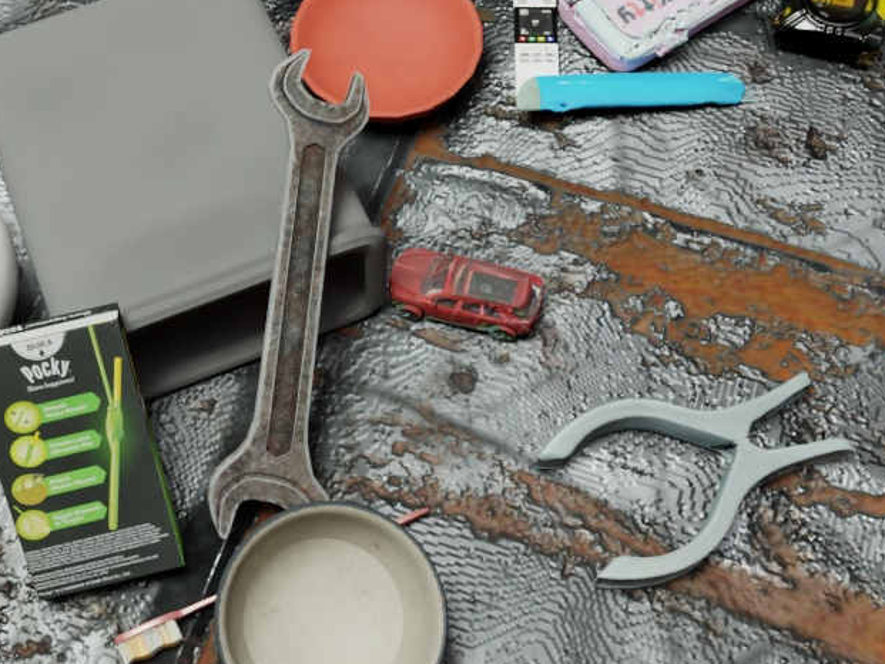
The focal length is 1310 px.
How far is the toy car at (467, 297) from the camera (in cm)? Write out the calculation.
Edge pixels: (389, 278), (543, 307)
Real size across the line of sight ~ 9.2 cm
Size in the image = sqrt((543 - 389)**2 + (307 - 278)**2) = 157 px
Depth = focal length * real size / size in the image = 1310 * 9.2 / 157 = 76.8 cm
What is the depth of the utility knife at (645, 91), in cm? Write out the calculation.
Edge pixels: (517, 95), (744, 86)
Real size across the line of sight ~ 14.4 cm
Size in the image = sqrt((744 - 517)**2 + (95 - 86)**2) = 227 px
Depth = focal length * real size / size in the image = 1310 * 14.4 / 227 = 83.1 cm
